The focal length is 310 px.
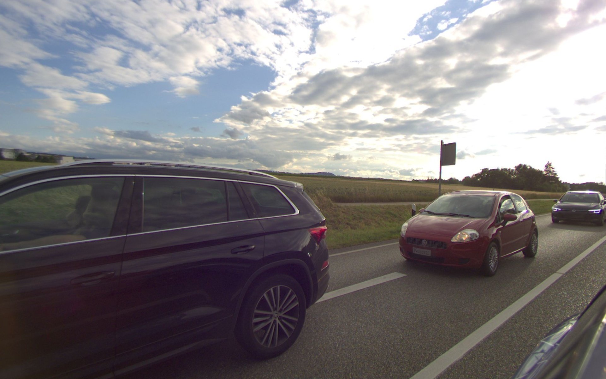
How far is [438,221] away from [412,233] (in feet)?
1.71

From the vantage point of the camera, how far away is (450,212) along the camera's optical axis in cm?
615

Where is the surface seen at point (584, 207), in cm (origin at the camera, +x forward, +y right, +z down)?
(1351, 1230, 88)

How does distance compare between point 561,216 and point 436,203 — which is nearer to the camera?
point 436,203

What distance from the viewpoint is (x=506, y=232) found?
559cm

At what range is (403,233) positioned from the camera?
6.42 meters

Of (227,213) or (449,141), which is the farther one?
(449,141)

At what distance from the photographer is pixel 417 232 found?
5.77m

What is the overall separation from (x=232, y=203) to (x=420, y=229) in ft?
13.7

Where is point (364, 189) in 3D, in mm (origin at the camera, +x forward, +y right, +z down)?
(24268, 5094, 307)

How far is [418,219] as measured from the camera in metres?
6.12

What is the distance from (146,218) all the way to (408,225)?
5.26 metres

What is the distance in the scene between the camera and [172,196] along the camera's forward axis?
2373 mm

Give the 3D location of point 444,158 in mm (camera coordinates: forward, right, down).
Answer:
(15051, 6974, -1252)

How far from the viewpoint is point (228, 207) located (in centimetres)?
268

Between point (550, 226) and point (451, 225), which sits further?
point (550, 226)

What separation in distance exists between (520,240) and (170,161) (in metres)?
6.89

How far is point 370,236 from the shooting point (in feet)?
30.5

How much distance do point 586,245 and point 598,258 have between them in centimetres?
191

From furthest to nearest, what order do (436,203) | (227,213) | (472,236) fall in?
(436,203) → (472,236) → (227,213)

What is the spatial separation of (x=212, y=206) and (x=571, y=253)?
8533mm

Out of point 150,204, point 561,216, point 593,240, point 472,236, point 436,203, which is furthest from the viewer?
point 561,216

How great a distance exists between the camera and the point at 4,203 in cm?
175
